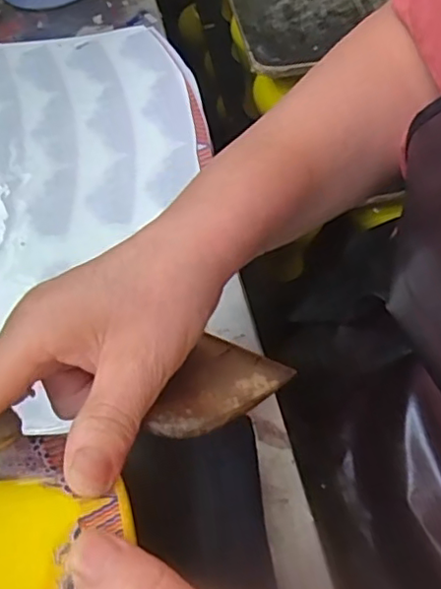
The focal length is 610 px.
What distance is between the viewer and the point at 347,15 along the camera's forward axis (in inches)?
25.66

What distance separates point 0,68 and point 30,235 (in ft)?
0.594

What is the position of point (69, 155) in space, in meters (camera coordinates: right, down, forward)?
(-0.115, -0.105, 0.450)

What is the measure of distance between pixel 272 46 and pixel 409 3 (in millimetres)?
322

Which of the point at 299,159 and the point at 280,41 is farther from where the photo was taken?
the point at 280,41

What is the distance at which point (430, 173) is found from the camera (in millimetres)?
261

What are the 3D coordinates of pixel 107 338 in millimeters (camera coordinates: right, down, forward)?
(-44, 17, 241)

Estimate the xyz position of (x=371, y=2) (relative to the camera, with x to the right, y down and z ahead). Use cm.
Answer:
(17.2, -33.0, 66.8)

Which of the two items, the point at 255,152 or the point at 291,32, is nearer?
the point at 255,152

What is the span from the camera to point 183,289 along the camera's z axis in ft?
0.810

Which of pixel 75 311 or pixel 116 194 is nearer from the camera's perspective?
pixel 75 311

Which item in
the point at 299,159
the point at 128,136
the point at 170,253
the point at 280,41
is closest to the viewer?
the point at 170,253

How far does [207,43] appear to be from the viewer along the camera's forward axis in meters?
1.049

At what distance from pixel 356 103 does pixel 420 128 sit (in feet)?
0.182

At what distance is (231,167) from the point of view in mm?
281

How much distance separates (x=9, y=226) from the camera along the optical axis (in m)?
0.416

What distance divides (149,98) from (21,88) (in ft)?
0.367

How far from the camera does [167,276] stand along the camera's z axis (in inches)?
9.66

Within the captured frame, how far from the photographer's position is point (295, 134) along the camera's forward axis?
295mm

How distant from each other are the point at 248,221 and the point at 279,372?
0.066 meters

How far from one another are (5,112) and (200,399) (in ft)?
1.100

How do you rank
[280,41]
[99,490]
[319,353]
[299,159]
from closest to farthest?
[99,490] < [299,159] < [319,353] < [280,41]

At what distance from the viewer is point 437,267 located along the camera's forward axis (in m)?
0.258
